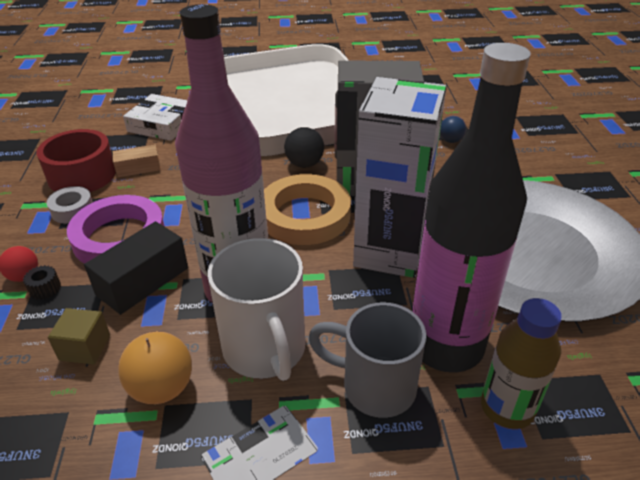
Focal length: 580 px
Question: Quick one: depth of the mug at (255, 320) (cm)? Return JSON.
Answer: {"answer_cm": 50}

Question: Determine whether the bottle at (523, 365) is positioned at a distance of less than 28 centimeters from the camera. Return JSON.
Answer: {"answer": false}

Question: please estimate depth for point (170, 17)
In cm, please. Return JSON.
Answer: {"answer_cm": 128}

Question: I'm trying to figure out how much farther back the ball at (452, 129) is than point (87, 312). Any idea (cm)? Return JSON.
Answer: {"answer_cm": 28}

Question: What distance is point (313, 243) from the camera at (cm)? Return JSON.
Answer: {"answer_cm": 70}

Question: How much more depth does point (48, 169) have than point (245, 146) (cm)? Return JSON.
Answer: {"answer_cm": 25}

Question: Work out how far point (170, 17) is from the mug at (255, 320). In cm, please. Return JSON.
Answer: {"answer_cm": 101}

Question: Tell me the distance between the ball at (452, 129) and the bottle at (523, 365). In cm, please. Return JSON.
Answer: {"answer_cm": 47}

